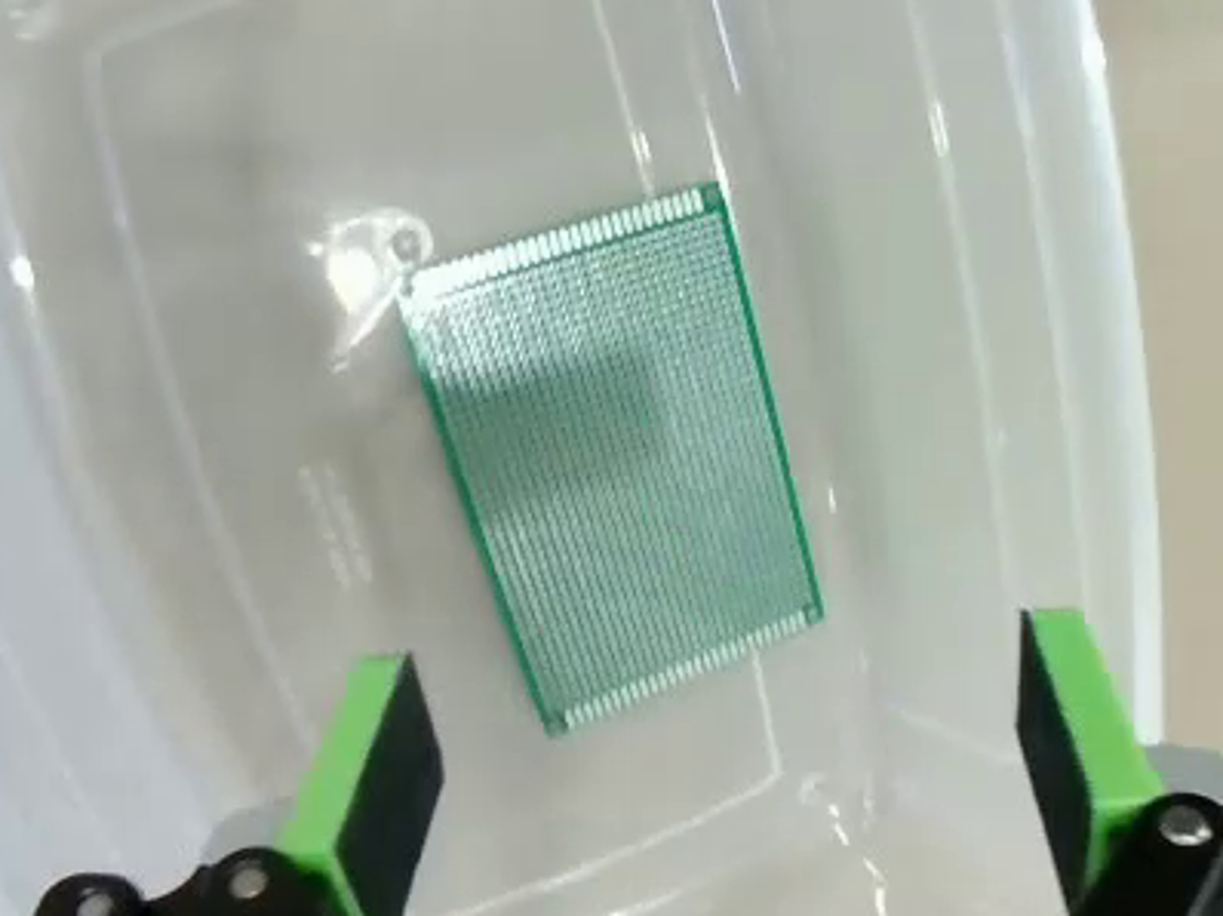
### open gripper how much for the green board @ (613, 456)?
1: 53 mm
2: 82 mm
2

